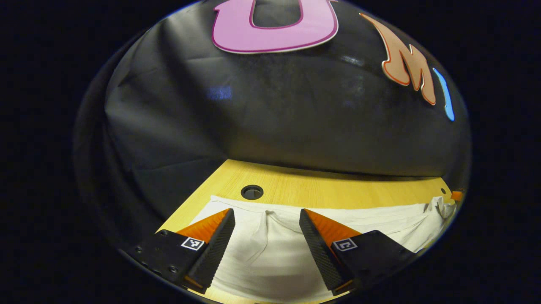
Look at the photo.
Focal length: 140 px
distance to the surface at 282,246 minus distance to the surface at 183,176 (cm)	-22.5
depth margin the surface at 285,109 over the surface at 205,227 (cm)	17.4
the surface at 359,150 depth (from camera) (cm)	29.1
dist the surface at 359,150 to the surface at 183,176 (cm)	55.2
